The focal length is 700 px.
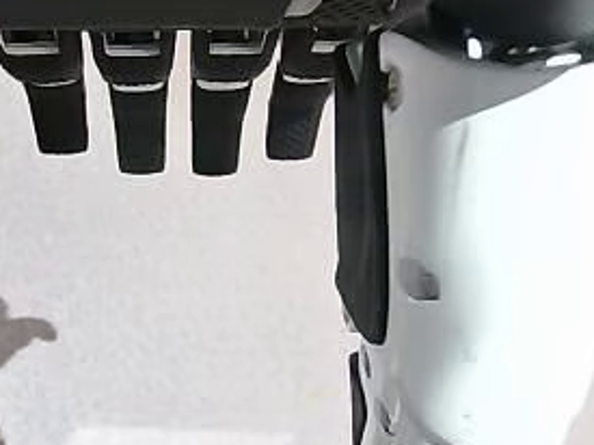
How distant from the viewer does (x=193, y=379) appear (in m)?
0.593

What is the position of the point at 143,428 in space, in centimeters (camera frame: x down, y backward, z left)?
(16.7, -55.3, 12.4)

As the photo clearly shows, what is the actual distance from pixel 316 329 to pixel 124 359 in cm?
20.1

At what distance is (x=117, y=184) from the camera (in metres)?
0.622

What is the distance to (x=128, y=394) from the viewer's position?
0.556 meters

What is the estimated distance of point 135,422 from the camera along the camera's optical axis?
550 millimetres

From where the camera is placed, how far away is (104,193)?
0.610m

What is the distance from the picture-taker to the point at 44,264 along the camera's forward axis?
553mm

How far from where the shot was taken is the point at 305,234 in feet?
2.378

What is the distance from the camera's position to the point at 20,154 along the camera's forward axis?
575 millimetres

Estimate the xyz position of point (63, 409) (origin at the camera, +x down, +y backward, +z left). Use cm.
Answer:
(14.5, -52.1, 18.0)

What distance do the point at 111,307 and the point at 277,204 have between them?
21.8 centimetres

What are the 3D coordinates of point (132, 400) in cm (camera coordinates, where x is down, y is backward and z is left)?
(14.5, -55.5, 13.4)

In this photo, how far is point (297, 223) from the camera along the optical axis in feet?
2.376
